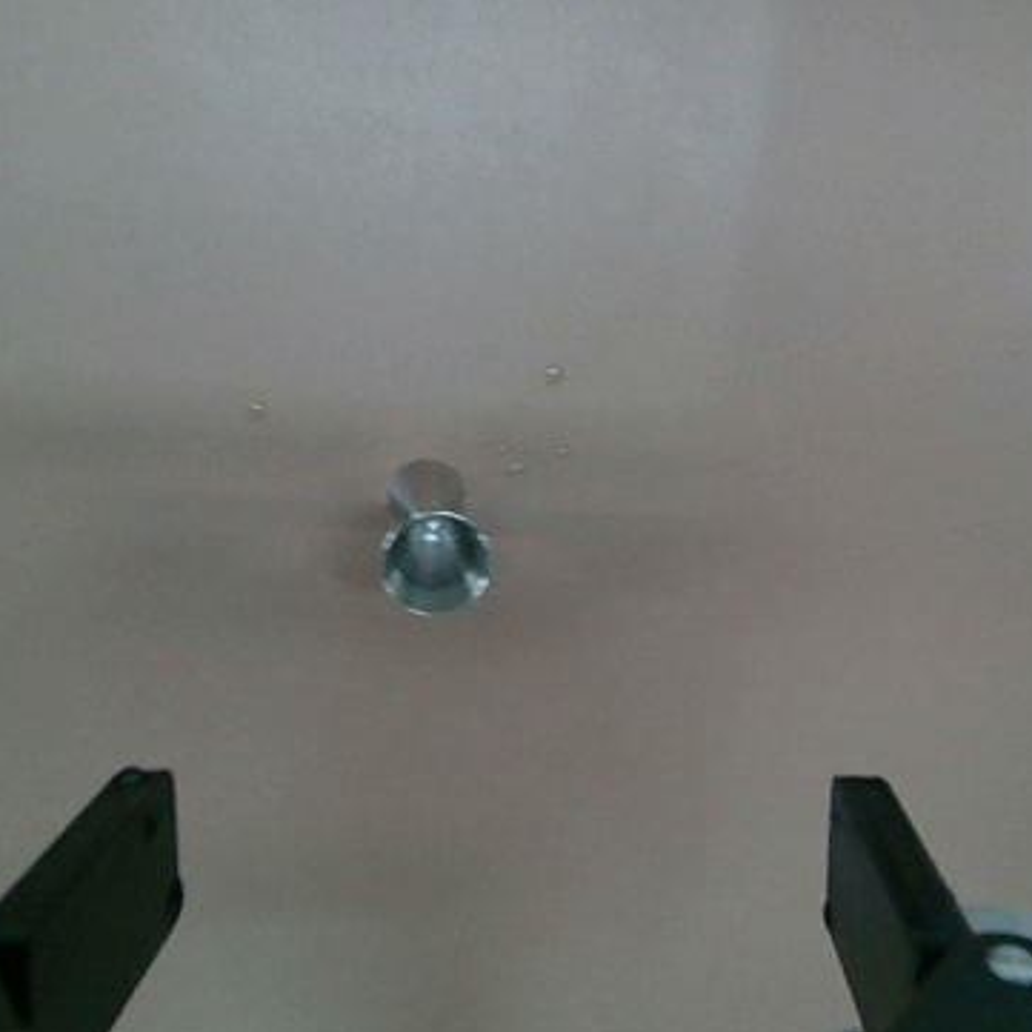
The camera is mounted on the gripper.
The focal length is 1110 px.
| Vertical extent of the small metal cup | 11.1 cm. |
